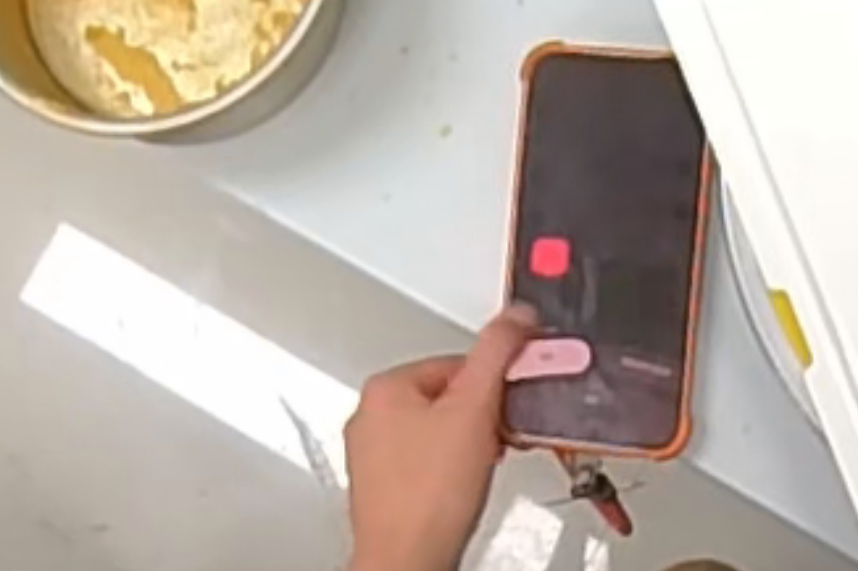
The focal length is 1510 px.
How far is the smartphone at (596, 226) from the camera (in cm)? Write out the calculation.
Edge pixels: (622, 48), (590, 457)
Actual size across the line of sight ≈ 16.8 cm
Size in pixels = sqrt((622 - 590)^2 + (457 - 48)^2) = 410 px
Depth = focal length * actual size / size in pixels = 1510 * 16.8 / 410 = 61.9 cm
